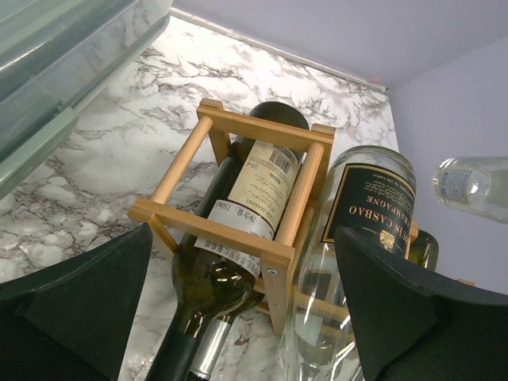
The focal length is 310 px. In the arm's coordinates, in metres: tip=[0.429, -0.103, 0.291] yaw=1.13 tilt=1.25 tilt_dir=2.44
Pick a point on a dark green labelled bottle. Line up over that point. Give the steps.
Dark green labelled bottle: pixel (246, 198)
Going straight down, the gripper lands at: (104, 264)
Offset right in the image ≈ 0.063 m
Offset up in the image ≈ 0.049 m
Image right, in the arm's axes = (cos(yaw), sin(yaw)) = (cos(1.13), sin(1.13)) = (0.427, 0.904)
Image up, in the arm's axes = (-sin(yaw), cos(yaw)) = (-0.904, 0.427)
Move = offset right · image right + offset up · image up = 0.063 · (0.427, 0.904) + 0.049 · (-0.904, 0.427) = (-0.017, 0.078) m
New position = tip + move = (0.429, -0.103) + (-0.017, 0.078) = (0.412, -0.025) m
Distance to move = √((-0.017)² + 0.078²) = 0.080 m
Lined up already (within 0.02 m)? 0.080 ≥ 0.02, so no
